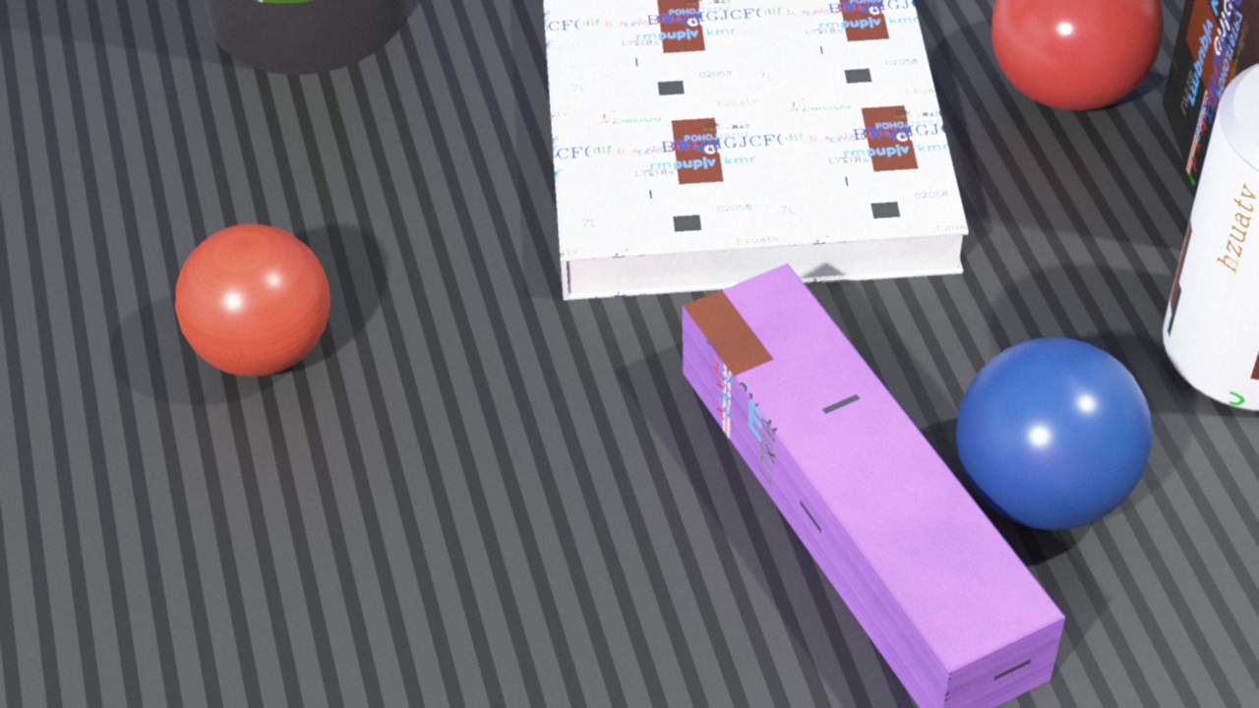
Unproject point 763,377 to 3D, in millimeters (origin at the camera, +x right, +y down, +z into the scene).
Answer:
(47, 8, 755)

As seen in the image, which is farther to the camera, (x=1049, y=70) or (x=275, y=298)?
(x=1049, y=70)

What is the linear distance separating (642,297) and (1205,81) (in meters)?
0.24

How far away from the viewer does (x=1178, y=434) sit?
78.4 centimetres

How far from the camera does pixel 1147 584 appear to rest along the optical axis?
29.21 inches

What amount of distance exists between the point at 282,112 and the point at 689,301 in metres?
0.20

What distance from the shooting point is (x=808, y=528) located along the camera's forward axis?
74.5 centimetres

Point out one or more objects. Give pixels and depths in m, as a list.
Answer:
- ball (1053, 434): 0.711 m

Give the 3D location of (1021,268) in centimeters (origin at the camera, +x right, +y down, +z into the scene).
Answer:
(15.3, -3.3, 83.9)

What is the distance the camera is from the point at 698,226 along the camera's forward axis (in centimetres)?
82.6

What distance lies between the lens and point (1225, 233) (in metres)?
0.74

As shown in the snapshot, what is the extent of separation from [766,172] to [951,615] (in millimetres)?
225

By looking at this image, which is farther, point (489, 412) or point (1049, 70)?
point (1049, 70)

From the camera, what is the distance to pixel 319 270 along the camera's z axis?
31.24 inches

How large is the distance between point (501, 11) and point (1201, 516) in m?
0.38

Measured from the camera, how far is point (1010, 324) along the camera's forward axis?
32.31 inches

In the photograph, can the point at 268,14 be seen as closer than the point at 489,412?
No

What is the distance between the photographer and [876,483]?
2.373 feet
